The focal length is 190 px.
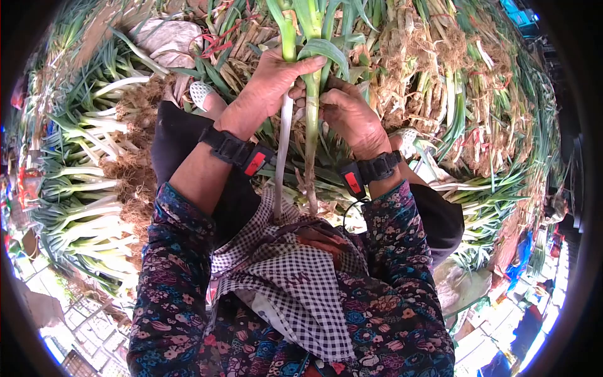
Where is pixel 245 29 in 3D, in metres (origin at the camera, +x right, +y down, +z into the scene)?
(-0.194, -0.618, 0.570)

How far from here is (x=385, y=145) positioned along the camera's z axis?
0.887 feet

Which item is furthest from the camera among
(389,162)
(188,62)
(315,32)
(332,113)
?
(188,62)

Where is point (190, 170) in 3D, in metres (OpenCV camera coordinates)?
(-0.137, -0.018, 0.229)

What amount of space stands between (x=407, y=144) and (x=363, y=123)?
1.924 ft

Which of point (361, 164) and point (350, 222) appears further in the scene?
point (350, 222)

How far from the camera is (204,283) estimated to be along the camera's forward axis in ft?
0.84

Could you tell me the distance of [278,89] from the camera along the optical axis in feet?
0.73

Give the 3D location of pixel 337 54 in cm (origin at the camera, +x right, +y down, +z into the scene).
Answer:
(6.0, -17.8, 21.8)

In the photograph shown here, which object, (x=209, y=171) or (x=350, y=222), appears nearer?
(x=209, y=171)

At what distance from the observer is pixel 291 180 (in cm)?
68.0

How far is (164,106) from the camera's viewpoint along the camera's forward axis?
25.5 centimetres

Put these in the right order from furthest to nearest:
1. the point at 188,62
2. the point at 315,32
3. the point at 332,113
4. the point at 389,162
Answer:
1. the point at 188,62
2. the point at 332,113
3. the point at 389,162
4. the point at 315,32

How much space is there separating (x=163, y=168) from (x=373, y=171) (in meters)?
0.33

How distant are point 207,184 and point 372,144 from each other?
0.24 meters

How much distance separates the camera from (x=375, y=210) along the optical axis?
1.000 feet

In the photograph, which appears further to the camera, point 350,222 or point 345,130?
point 350,222

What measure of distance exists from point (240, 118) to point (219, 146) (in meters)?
0.04

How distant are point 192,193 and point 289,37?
0.828ft

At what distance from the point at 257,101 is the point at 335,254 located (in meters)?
0.29

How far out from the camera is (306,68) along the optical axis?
226 mm

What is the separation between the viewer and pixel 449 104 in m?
0.57

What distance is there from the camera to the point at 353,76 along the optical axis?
497 mm
